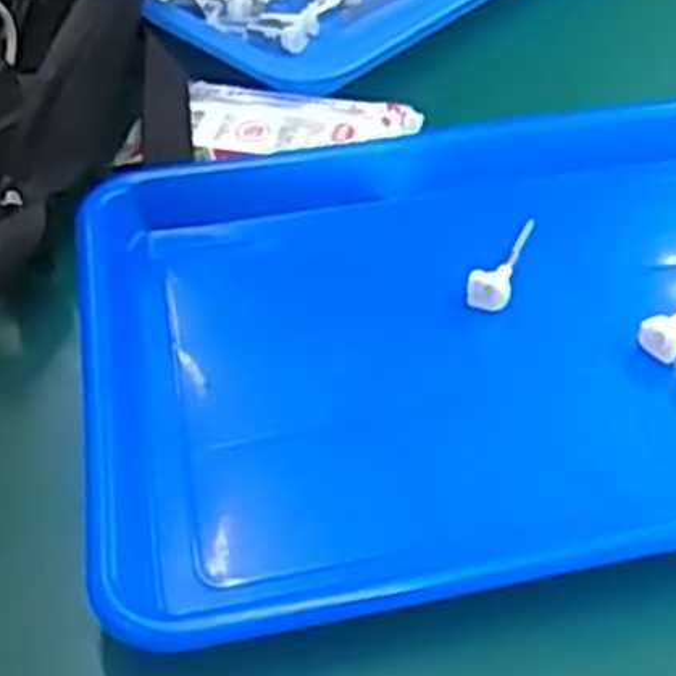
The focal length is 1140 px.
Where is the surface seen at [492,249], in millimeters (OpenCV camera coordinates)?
(71, -41, 518)

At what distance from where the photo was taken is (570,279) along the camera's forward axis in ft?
1.678

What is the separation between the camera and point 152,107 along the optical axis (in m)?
0.610

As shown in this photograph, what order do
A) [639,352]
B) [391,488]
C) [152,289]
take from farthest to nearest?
[152,289] > [639,352] > [391,488]

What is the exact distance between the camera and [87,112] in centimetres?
53.8

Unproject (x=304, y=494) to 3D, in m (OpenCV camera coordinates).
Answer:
(-0.012, 0.058, 0.429)

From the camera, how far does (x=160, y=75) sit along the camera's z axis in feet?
2.004

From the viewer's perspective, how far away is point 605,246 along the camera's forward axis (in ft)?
1.726

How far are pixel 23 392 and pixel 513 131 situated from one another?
260mm

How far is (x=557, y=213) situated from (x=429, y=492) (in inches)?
6.85

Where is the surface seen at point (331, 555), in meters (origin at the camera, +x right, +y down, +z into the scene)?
(-0.002, 0.077, 0.410)

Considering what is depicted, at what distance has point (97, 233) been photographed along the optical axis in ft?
1.739

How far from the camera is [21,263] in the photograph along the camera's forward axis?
0.516 m

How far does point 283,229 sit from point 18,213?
0.119m

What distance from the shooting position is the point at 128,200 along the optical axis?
0.535m

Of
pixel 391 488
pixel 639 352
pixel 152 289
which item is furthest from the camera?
pixel 152 289

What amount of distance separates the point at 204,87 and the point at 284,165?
0.299 feet

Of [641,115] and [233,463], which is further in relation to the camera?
[641,115]

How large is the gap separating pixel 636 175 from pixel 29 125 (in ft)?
0.949

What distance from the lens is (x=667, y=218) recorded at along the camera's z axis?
534mm

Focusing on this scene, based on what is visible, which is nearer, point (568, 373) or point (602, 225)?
point (568, 373)

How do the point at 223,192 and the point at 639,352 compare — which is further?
the point at 223,192

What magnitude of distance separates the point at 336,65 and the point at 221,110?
0.245 ft
